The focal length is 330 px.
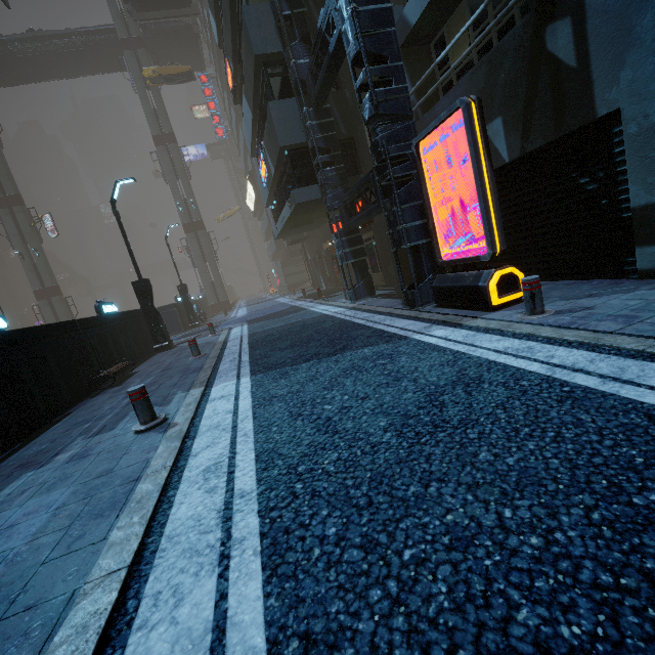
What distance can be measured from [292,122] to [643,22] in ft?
32.3

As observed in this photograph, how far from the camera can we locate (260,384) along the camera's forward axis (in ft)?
17.4

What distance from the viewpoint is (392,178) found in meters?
6.89

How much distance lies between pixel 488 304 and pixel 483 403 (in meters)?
3.15

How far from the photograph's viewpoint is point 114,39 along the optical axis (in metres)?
33.4

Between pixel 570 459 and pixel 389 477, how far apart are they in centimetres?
111

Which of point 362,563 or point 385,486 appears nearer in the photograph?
point 362,563

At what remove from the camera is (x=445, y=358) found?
4.17m

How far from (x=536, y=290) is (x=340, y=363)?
9.83 feet

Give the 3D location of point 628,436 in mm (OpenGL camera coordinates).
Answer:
(1878, -679, -2041)

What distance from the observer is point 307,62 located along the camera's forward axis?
10.6 metres

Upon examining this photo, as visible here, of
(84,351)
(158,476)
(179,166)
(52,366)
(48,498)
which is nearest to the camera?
(158,476)

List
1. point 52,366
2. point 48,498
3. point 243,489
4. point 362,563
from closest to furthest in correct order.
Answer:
point 362,563, point 243,489, point 48,498, point 52,366

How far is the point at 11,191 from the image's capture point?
102 feet

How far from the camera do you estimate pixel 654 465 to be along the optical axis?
1787mm

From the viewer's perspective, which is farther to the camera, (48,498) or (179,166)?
(179,166)

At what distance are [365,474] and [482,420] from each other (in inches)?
41.6

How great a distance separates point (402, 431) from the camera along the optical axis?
2.80 m

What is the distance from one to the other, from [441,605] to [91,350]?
1052 cm

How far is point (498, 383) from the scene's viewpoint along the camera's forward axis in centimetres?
316

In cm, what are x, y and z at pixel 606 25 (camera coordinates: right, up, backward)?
(383, 416, -450)

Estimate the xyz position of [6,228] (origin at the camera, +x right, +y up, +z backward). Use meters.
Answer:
(-30.78, 9.48, -31.42)

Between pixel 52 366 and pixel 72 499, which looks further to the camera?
pixel 52 366
